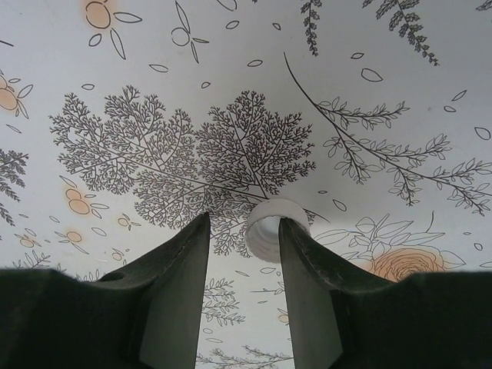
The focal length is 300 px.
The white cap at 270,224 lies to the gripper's right.
